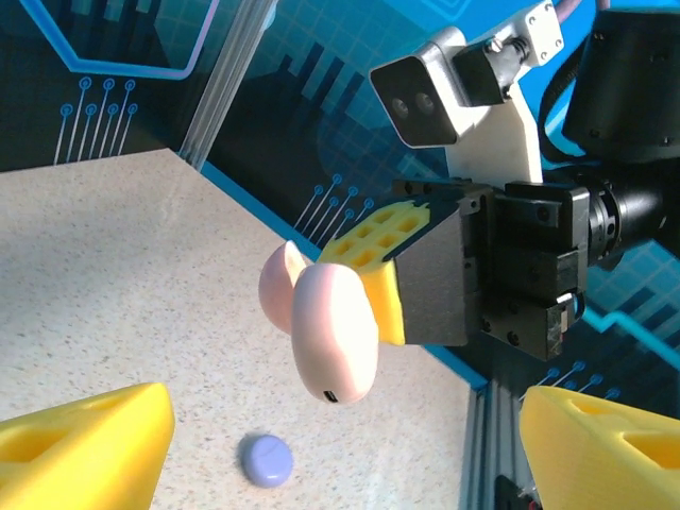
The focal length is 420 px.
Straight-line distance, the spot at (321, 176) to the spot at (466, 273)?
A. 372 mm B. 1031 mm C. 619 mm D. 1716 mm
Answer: C.
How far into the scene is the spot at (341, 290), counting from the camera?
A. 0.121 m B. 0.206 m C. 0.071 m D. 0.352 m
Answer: A.
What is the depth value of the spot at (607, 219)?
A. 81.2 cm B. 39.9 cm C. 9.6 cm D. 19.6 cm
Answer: D.
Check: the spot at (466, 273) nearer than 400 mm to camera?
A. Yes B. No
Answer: A.
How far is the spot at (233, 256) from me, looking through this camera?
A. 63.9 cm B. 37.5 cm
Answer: A.
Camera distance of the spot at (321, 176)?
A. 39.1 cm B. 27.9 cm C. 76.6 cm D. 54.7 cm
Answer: C.
